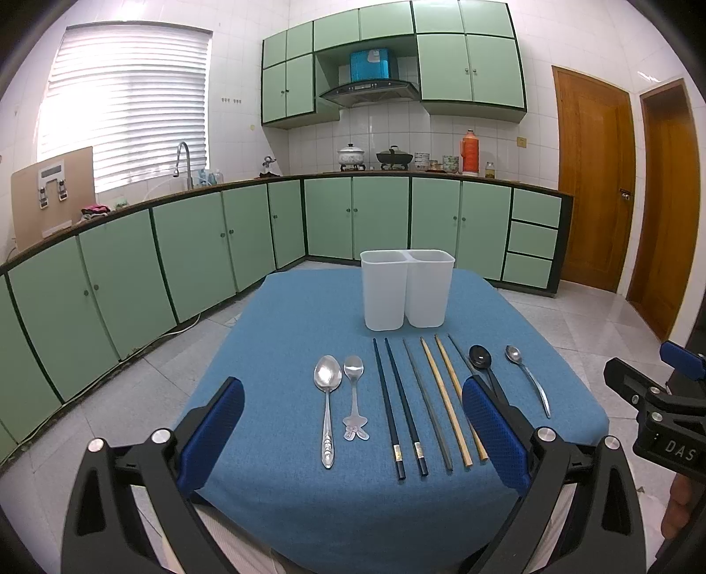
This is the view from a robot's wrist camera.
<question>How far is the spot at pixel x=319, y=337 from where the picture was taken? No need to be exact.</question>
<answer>~44 cm</answer>
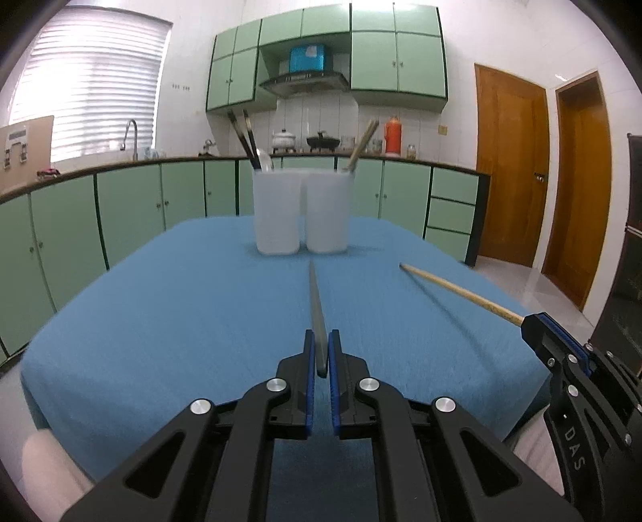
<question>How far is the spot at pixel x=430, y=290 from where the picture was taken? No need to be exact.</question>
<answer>~28 cm</answer>
